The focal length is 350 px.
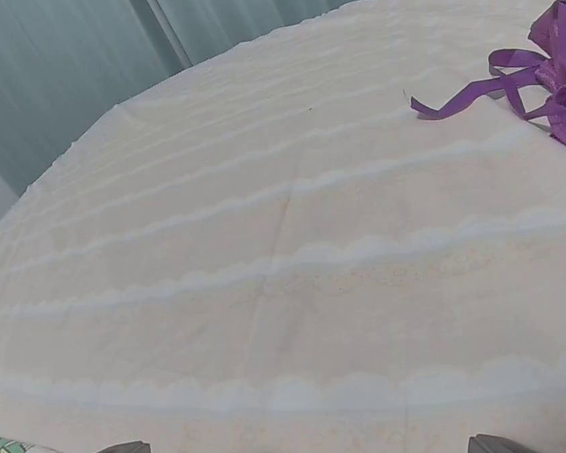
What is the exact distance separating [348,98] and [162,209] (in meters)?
0.213

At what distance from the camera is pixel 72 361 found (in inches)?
7.99

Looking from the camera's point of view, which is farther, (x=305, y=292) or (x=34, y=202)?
(x=34, y=202)

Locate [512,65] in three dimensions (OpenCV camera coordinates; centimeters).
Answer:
(20.3, -15.0, 26.8)

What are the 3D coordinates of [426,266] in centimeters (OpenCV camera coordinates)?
(6.5, 1.7, 15.0)

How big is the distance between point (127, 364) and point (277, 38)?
2.869 ft

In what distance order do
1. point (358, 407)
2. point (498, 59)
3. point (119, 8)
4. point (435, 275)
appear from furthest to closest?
point (119, 8), point (498, 59), point (435, 275), point (358, 407)

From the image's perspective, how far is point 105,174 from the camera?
0.531m

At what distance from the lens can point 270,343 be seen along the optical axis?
14.8cm

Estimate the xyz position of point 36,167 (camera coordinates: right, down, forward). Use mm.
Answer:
(-1470, -383, 1857)

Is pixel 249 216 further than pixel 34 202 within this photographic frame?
No

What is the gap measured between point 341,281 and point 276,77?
0.455m

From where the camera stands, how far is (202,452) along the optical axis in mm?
120

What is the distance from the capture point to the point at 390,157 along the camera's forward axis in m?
0.230

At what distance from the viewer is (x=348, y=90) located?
366mm

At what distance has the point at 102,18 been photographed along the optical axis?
1.291 m

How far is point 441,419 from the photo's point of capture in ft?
0.313

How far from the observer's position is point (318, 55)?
54.8 centimetres

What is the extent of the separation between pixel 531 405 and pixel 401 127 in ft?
0.706

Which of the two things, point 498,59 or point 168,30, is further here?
point 168,30

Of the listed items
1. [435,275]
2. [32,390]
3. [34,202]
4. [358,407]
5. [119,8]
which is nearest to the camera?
[358,407]

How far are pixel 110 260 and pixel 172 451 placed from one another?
8.19 inches

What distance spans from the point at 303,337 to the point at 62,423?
0.152 metres
